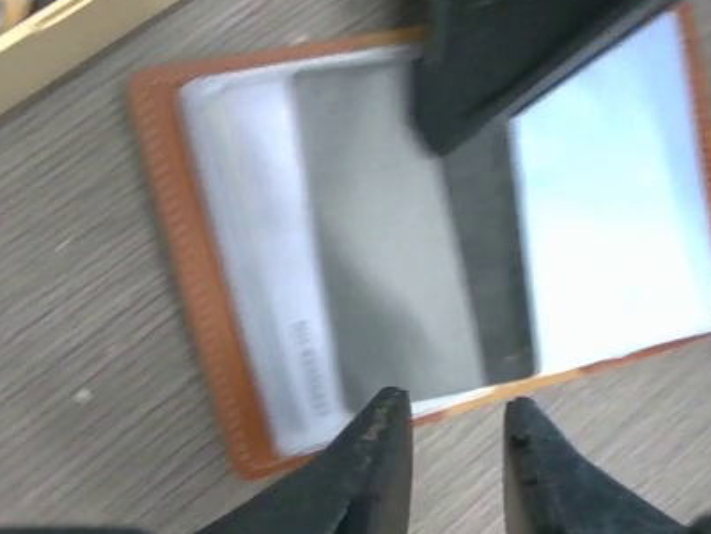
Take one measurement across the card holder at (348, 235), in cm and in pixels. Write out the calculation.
Physical size ≈ 15.9 cm
Edges: (178, 280), (710, 139)
Size in pixels = sqrt((710 - 178)^2 + (280 - 139)^2) = 550 px
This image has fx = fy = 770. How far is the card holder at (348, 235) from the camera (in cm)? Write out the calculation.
Depth = focal length * physical size / size in pixels = 770 * 15.9 / 550 = 22.3 cm
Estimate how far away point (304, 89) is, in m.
0.198
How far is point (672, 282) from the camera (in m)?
0.236
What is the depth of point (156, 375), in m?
0.192
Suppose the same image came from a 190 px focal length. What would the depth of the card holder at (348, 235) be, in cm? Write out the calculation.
Depth = focal length * physical size / size in pixels = 190 * 15.9 / 550 = 5.5 cm
